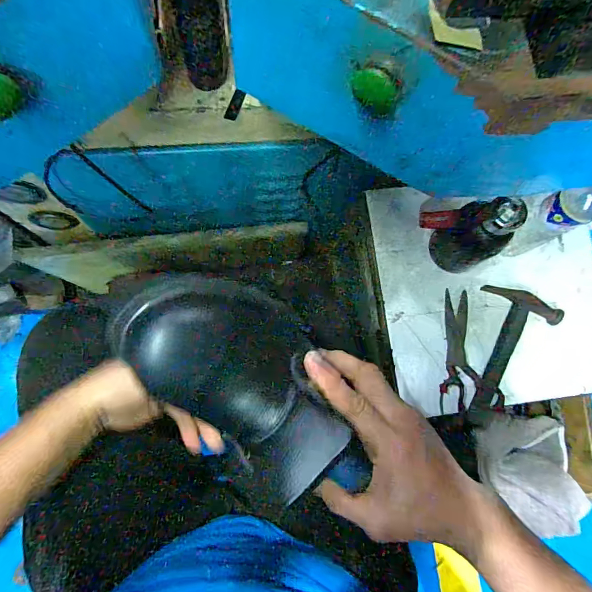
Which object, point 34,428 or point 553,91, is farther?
point 34,428

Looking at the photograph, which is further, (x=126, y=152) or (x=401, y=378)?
(x=401, y=378)

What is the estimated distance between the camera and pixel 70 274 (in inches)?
31.82

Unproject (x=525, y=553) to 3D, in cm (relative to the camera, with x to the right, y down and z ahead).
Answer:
(17.9, 20.3, 29.7)

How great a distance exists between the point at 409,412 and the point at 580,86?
9.50 inches

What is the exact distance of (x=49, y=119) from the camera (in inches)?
12.44

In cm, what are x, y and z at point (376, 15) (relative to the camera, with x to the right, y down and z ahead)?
(4.9, -17.0, 25.7)

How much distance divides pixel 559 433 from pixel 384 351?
366 mm

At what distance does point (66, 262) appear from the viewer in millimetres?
800

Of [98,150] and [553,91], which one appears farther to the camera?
[98,150]

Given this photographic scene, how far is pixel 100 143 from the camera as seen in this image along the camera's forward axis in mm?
540

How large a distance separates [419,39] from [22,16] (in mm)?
248

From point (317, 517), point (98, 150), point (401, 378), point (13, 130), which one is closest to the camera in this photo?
point (13, 130)

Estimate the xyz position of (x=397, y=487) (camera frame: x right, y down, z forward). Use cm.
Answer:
(7.7, 14.7, 28.8)

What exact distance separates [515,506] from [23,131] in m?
0.826

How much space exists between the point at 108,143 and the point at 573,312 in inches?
31.34

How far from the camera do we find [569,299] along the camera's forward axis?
705 millimetres

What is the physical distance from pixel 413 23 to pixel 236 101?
317 mm

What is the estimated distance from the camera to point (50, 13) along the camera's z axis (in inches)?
10.45

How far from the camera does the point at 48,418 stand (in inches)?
12.69

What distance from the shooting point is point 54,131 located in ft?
1.075

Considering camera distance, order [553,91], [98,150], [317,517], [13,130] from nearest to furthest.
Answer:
1. [553,91]
2. [13,130]
3. [317,517]
4. [98,150]

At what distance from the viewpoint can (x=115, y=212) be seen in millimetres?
679
